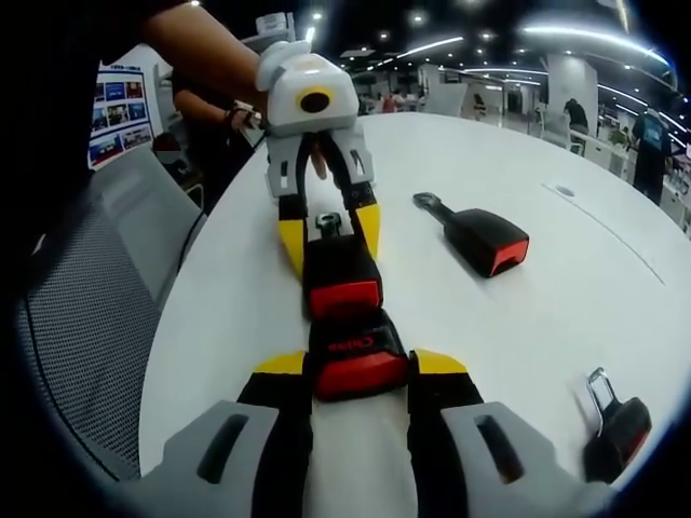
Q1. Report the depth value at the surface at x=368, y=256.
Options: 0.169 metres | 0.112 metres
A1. 0.169 metres

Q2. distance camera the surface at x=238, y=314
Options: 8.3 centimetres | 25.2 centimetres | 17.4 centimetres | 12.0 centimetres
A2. 17.4 centimetres

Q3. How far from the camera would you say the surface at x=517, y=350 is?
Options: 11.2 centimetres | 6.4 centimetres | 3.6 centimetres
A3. 11.2 centimetres

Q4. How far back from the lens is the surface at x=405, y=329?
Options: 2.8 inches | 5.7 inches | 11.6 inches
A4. 5.7 inches

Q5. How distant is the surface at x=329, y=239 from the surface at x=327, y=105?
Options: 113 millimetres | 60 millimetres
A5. 113 millimetres

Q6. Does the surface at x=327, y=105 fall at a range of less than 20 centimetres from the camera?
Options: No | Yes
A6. Yes

